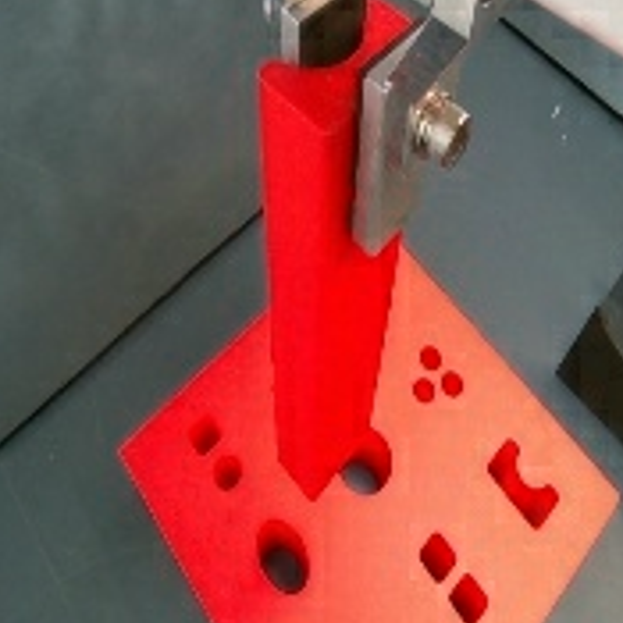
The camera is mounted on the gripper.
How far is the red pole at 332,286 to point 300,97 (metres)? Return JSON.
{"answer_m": 0.044}
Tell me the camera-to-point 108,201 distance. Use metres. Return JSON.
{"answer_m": 0.414}
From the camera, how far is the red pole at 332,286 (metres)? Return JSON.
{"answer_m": 0.155}
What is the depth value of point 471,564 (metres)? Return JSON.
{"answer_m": 0.335}
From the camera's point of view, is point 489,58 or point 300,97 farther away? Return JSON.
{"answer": "point 489,58"}
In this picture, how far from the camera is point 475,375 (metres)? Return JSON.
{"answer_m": 0.386}
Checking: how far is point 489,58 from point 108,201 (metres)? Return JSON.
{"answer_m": 0.411}
